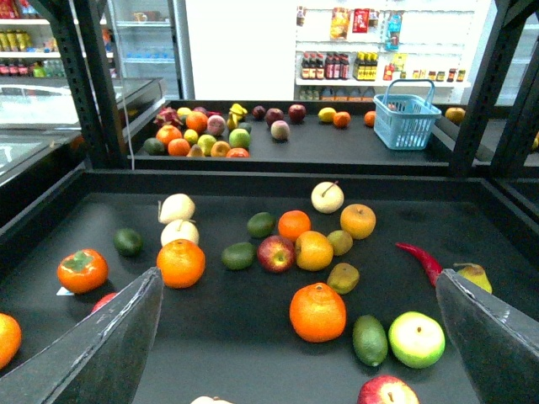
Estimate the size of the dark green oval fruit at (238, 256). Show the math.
Real size: about 7.2 cm
Edge pixels: (221, 256), (255, 256)
Size in the image = 255 - 221 = 34 px
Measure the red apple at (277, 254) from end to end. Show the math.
Real size: about 7.9 cm
Edge pixels: (263, 240), (290, 267)
Size in the image = sqrt((290 - 263)^2 + (267 - 240)^2) = 38 px
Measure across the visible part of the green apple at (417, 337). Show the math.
Real size: about 8.7 cm
Edge pixels: (398, 358), (435, 320)
Size in the image = sqrt((435 - 398)^2 + (358 - 320)^2) = 53 px
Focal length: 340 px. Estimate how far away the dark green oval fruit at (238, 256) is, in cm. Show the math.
Depth = focal length * real size / size in the image = 340 * 7.2 / 34 = 72.0 cm
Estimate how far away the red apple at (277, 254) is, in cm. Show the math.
Depth = focal length * real size / size in the image = 340 * 7.9 / 38 = 70.7 cm
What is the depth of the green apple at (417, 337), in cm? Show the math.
Depth = focal length * real size / size in the image = 340 * 8.7 / 53 = 55.8 cm
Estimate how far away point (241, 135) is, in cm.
127.3
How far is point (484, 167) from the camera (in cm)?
99.5
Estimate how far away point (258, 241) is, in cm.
81.3
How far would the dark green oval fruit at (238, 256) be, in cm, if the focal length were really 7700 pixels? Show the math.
Depth = focal length * real size / size in the image = 7700 * 7.2 / 34 = 1630.6 cm
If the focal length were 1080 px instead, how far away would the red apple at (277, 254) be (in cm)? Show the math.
Depth = focal length * real size / size in the image = 1080 * 7.9 / 38 = 224.5 cm
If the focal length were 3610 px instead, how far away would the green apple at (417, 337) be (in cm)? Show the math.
Depth = focal length * real size / size in the image = 3610 * 8.7 / 53 = 592.6 cm
